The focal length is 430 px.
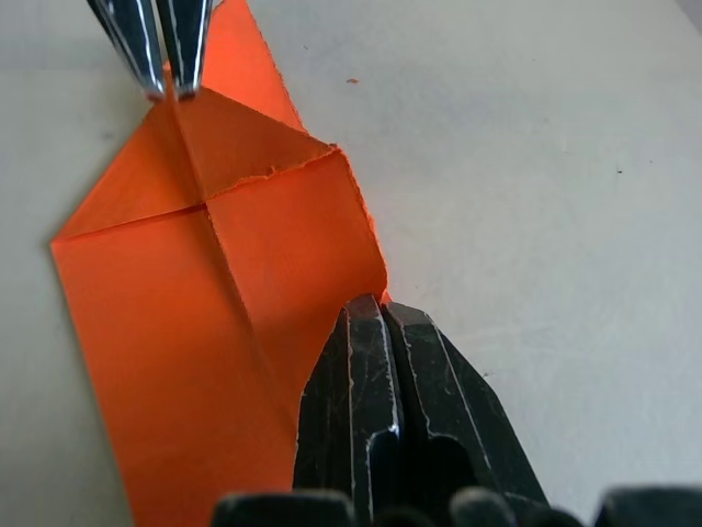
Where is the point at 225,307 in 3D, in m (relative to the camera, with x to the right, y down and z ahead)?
(-0.031, 0.012, 0.107)

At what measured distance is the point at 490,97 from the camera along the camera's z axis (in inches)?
6.29

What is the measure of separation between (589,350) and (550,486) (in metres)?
0.041

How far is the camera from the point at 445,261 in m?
0.125

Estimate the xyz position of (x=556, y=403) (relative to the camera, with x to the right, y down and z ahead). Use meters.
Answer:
(0.056, 0.039, 0.116)

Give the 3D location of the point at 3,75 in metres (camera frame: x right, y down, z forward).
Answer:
(-0.099, -0.053, 0.121)

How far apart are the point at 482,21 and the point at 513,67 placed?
0.026m

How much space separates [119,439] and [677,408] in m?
0.151

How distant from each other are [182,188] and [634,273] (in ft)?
0.476

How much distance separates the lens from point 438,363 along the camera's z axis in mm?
70

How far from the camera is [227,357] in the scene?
0.103 m

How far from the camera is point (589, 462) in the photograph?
0.112 m

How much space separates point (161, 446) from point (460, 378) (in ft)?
0.218

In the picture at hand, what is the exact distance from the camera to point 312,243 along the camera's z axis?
0.115m

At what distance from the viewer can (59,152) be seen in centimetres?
11.7

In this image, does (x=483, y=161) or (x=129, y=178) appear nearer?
(x=129, y=178)

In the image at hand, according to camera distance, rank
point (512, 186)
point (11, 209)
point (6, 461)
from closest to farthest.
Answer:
point (6, 461) → point (11, 209) → point (512, 186)

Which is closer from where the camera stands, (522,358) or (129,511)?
(129,511)

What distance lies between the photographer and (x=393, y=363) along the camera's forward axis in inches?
2.76

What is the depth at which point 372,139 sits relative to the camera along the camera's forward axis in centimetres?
13.6

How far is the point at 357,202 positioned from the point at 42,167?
86 millimetres

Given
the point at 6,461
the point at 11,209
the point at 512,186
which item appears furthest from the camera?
the point at 512,186

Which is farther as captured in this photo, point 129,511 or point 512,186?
point 512,186
